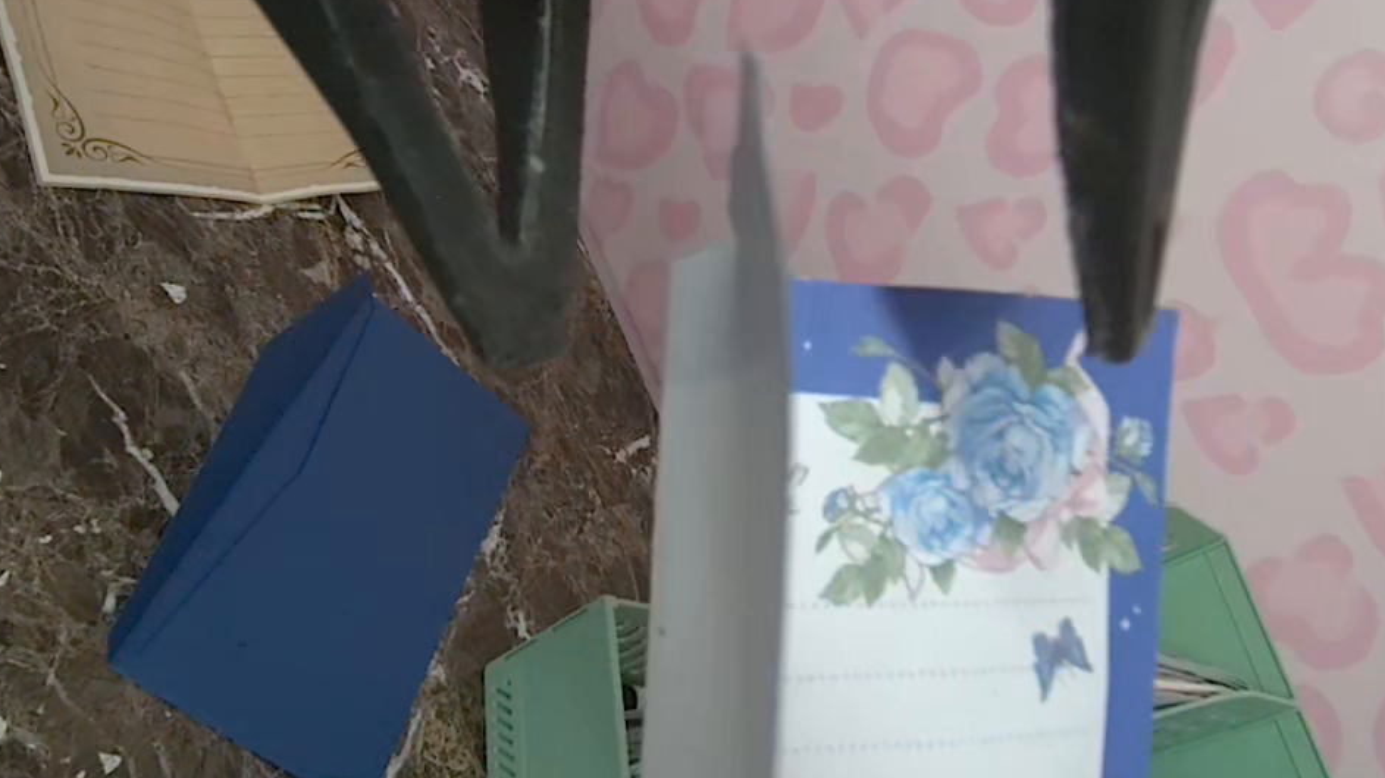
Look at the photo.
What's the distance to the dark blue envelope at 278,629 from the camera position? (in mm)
406 millimeters.
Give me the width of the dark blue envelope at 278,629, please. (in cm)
12.6 centimeters.
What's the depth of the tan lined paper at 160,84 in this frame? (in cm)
48.2 centimeters.
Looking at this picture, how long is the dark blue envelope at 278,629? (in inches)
8.3 inches.
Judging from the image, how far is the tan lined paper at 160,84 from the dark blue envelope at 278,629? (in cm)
25.9 centimeters.
